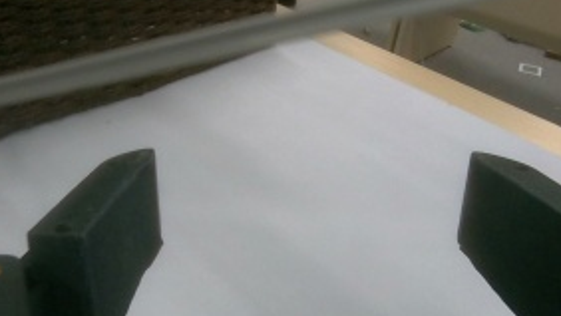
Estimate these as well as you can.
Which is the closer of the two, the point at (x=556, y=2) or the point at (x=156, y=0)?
the point at (x=156, y=0)

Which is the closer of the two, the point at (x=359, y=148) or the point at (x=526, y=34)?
the point at (x=359, y=148)

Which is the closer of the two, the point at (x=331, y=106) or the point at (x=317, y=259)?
the point at (x=317, y=259)

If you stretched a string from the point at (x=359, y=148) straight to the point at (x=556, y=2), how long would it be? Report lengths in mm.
1338 millimetres

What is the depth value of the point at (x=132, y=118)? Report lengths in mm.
377 millimetres

